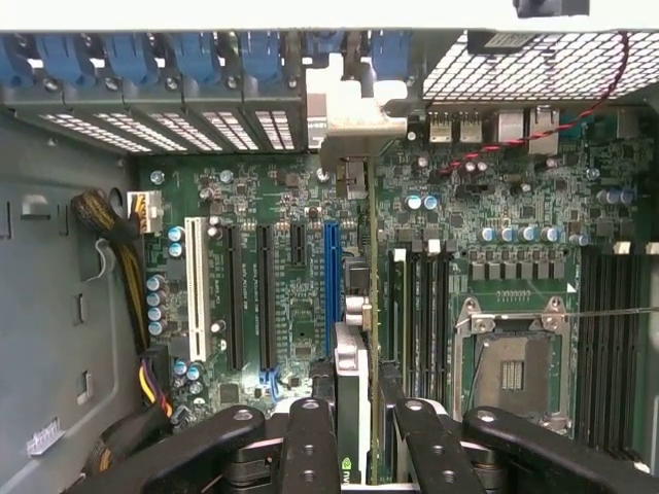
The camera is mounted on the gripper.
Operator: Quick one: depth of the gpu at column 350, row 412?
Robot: 13.2 centimetres.
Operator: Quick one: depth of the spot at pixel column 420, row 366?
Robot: 25.6 centimetres.
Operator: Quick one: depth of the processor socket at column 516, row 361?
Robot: 25.9 centimetres.
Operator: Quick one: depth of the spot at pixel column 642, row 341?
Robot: 26.3 centimetres.
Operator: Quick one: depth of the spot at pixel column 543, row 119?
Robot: 22.1 centimetres.
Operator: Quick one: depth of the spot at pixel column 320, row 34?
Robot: 12.6 centimetres.
